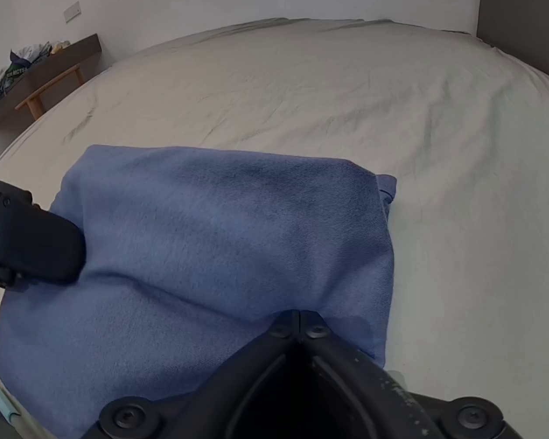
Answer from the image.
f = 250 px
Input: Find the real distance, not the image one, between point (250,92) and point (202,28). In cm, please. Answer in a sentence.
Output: The real-world distance between point (250,92) and point (202,28) is approximately 119.2 centimetres.
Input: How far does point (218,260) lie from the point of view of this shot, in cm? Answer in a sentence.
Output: In this image, the depth of point (218,260) is roughly 11.5 centimetres.
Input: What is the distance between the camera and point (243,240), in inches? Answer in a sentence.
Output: Looking through the camera, point (243,240) is about 4.5 inches away.
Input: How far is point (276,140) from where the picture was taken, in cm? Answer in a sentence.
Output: The estimated depth of point (276,140) from the camera is 22.3 centimetres.
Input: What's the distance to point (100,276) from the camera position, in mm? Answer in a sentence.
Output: The depth of point (100,276) is 129 millimetres.
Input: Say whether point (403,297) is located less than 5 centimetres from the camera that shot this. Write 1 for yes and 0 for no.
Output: 0
